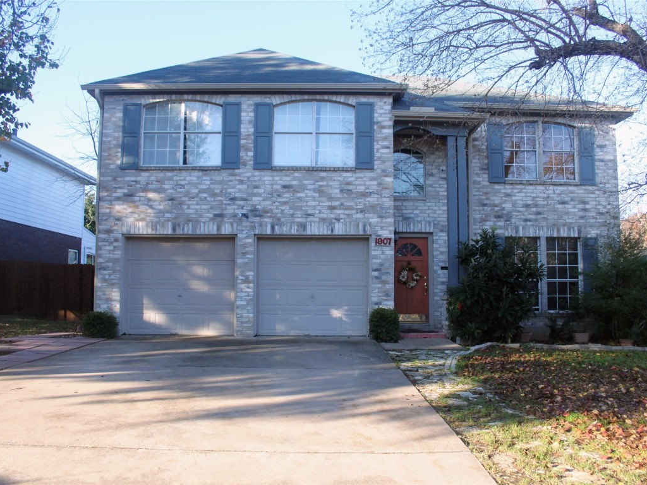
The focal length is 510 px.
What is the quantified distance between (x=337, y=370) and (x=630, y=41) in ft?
20.9

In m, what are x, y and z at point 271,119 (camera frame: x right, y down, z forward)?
(-1.19, -2.82, 11.75)

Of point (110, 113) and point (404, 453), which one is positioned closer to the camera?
point (404, 453)

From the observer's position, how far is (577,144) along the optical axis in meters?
13.1

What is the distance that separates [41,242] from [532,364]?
18576mm

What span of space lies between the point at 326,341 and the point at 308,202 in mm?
3108

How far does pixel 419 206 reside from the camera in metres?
12.8

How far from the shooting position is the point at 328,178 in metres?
11.6

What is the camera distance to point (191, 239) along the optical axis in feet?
39.0

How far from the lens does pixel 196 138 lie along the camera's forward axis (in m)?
12.0

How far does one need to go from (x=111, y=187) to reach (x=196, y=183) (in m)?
1.93

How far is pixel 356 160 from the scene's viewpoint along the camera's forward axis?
11575 mm

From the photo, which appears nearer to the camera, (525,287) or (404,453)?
(404,453)

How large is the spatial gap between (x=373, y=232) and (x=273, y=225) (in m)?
2.26

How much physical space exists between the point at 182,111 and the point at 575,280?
10500mm

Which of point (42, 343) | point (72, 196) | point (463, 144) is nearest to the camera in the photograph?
point (42, 343)

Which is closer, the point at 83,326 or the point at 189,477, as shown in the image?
the point at 189,477

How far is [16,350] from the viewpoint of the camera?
9.41 meters

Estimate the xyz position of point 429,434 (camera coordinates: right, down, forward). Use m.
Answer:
(1.10, 1.99, 5.31)

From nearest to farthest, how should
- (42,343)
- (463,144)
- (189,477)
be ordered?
1. (189,477)
2. (42,343)
3. (463,144)

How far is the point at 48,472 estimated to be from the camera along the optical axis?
14.1 feet

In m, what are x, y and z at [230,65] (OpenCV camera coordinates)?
(-2.34, -4.48, 13.05)

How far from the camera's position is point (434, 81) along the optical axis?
8.58 m
